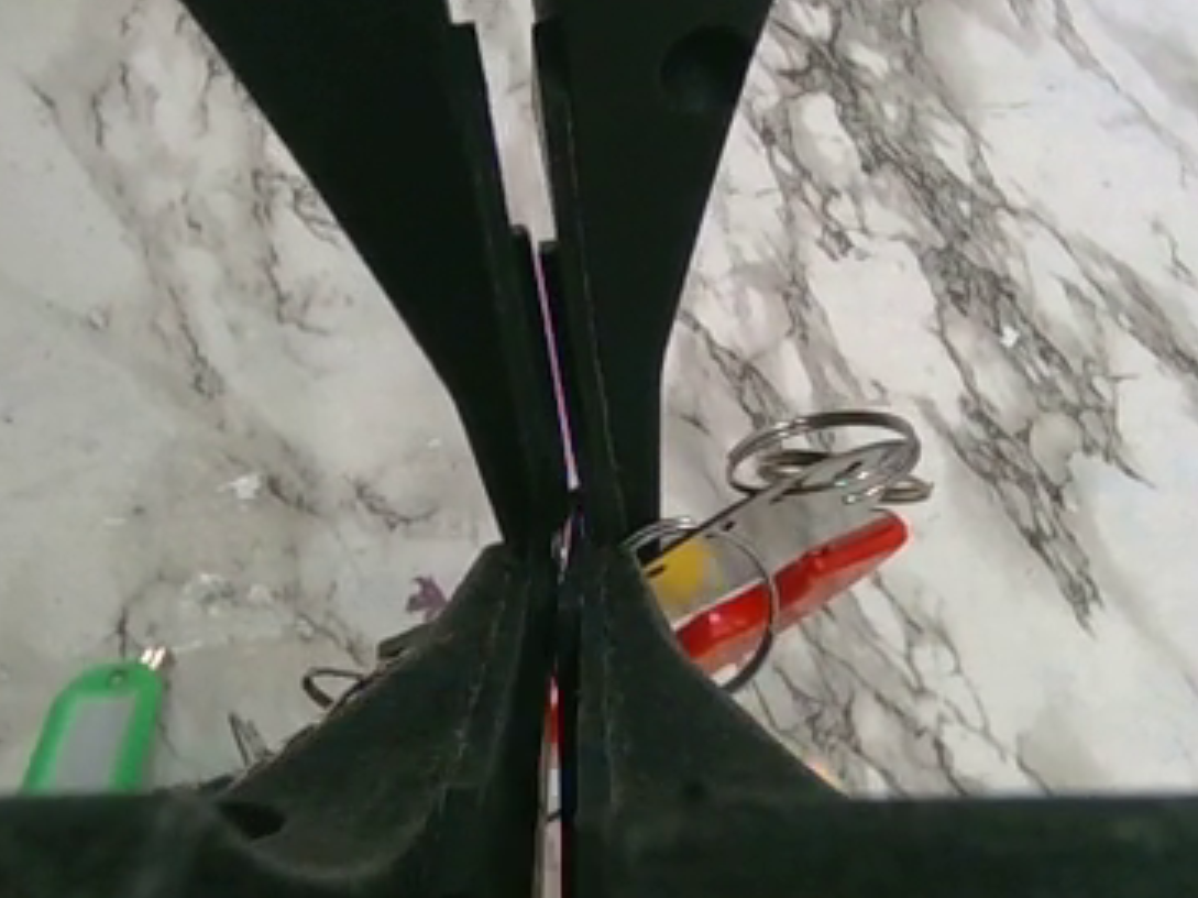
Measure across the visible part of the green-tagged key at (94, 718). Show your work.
Actual size ≈ 1.9 cm
Endpoints: (51, 711), (155, 730)
Size in the image = sqrt((155 - 51)^2 + (730 - 711)^2) = 106 px
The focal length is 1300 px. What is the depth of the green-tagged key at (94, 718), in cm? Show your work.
Depth = focal length * actual size / size in the image = 1300 * 1.9 / 106 = 23.3 cm
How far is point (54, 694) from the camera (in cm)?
24.4
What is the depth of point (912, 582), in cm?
32.2
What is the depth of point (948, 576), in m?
0.327
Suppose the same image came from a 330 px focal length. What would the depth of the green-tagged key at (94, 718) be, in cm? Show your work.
Depth = focal length * actual size / size in the image = 330 * 1.9 / 106 = 5.9 cm
